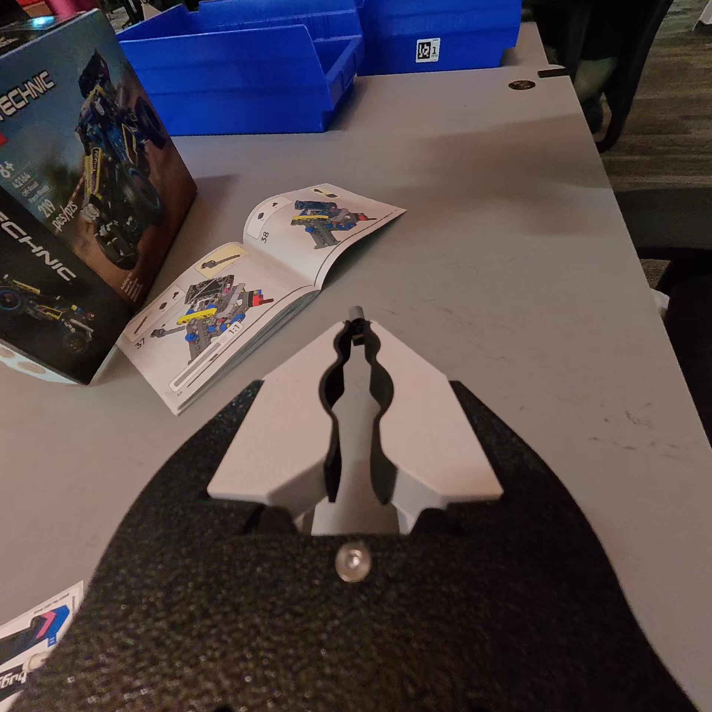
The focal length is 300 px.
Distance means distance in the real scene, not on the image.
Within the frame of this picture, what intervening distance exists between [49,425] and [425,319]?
0.267 meters

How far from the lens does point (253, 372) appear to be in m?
0.208

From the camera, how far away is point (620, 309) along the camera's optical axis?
0.204 meters

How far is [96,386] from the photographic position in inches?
8.42

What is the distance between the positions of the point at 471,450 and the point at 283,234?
242 mm

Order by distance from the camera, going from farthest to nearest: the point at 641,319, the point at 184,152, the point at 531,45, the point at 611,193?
the point at 531,45 > the point at 184,152 > the point at 611,193 > the point at 641,319

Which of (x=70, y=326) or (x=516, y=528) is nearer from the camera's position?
(x=516, y=528)

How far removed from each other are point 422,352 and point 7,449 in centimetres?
27.9

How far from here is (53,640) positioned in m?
0.138

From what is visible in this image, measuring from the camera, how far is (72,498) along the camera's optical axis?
0.172m

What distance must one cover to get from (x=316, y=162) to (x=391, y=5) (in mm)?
384

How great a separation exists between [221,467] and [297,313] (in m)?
0.175

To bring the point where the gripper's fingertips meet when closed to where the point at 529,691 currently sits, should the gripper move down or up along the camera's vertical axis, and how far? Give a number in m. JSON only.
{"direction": "down", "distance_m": 0.057}

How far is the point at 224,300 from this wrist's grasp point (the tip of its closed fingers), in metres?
0.133

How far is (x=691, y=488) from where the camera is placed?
0.144 m

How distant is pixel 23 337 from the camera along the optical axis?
6.83 inches

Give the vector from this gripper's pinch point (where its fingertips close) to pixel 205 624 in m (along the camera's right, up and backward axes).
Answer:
(-0.022, -0.053, 0.110)

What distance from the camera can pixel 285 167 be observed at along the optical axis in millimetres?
363

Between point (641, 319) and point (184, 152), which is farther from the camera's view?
point (184, 152)

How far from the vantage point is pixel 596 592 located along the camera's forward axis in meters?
0.050

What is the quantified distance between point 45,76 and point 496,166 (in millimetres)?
368

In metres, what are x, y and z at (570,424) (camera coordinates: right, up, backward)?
(0.120, -0.038, -0.166)

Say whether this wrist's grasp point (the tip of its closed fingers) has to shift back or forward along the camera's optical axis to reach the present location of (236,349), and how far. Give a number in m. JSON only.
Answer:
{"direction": "forward", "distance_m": 0.056}

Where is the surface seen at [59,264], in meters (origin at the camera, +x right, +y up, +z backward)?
(-0.189, 0.058, -0.190)

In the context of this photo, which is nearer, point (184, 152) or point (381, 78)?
point (184, 152)

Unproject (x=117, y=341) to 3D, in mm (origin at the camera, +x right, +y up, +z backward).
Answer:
(-187, 11, -234)

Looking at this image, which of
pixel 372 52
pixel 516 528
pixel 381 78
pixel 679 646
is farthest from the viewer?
pixel 372 52
